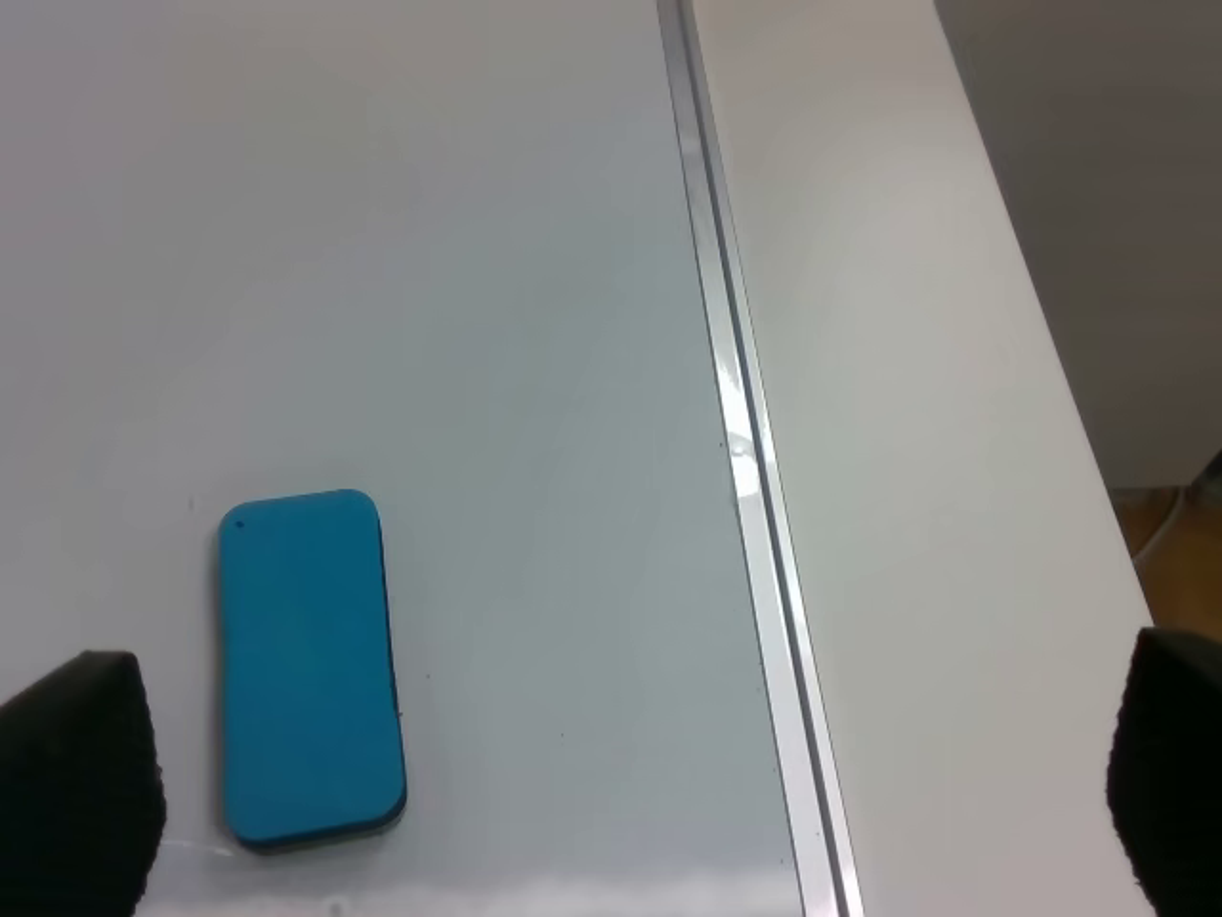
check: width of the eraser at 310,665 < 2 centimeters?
No.

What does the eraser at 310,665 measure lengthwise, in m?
I'd guess 0.120 meters.

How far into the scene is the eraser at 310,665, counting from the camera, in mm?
The depth is 382 millimeters.

